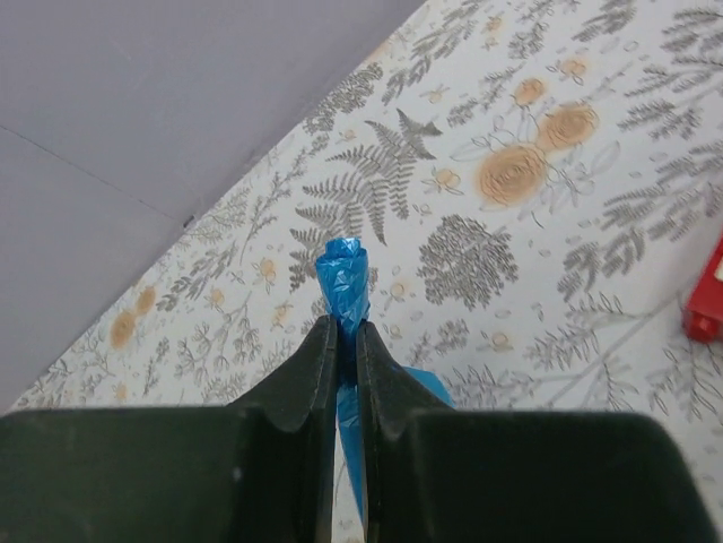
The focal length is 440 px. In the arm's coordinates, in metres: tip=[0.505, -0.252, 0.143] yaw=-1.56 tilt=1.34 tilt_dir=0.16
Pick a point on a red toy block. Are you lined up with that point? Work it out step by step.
Red toy block: at (704, 310)
Where the gripper would land if it went straight down: (463, 385)
Gap right in the picture: about 0.108 m
Gap up in the picture: about 0.013 m
Picture right, in the arm's axes = (cos(yaw), sin(yaw)) = (cos(-1.56), sin(-1.56)) = (0.011, -1.000)
Picture up, in the arm's axes = (-sin(yaw), cos(yaw)) = (1.000, 0.011)
Move = gap right * picture right + gap up * picture up = 0.108 * (0.011, -1.000) + 0.013 * (1.000, 0.011) = (0.014, -0.108) m
Goal = tip + move = (0.505, -0.252) + (0.014, -0.108) = (0.519, -0.360) m
Distance to move = sqrt(0.014^2 + (-0.108)^2) = 0.109 m
Lined up (within 0.02 m)? 0.109 >= 0.02, so no
